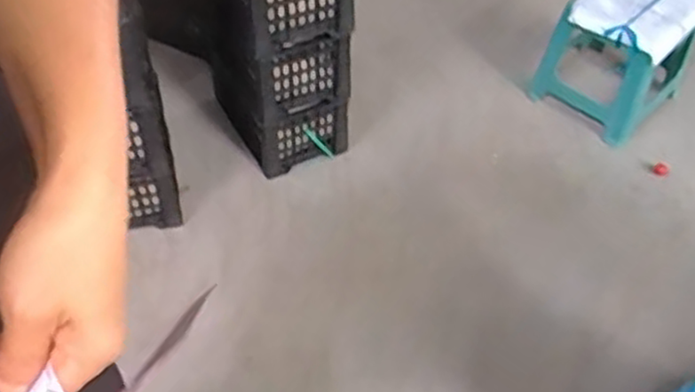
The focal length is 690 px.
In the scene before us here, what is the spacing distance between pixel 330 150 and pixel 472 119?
14.71 inches

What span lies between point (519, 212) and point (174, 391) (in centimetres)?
80.7

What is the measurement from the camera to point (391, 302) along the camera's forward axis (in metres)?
1.335

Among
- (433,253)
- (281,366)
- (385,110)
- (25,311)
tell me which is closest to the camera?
(25,311)

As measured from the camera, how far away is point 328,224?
145.1 cm

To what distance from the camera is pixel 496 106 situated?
167.2 cm

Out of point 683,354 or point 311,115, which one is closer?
point 683,354

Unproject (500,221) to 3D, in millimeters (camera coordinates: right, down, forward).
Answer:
(328, 56, 1481)

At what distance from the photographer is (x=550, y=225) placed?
147.9 cm

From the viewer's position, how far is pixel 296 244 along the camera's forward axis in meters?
1.407

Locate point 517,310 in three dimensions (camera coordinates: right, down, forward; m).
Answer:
(0.329, 0.222, 1.325)

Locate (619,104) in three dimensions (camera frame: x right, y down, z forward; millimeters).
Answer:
(617, -206, 1588)

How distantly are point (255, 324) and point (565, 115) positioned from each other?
93.0 cm

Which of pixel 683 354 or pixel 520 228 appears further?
pixel 520 228

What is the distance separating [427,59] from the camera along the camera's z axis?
1679mm

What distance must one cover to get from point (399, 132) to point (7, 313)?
132.7 cm

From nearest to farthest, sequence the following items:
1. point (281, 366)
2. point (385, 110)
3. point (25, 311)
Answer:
point (25, 311), point (281, 366), point (385, 110)

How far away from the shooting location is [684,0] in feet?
5.070

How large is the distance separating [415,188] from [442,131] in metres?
0.169

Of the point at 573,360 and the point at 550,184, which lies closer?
the point at 573,360

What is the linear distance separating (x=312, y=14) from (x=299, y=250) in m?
0.451

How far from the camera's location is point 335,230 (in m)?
1.439

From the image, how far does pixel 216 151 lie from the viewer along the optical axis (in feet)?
5.007
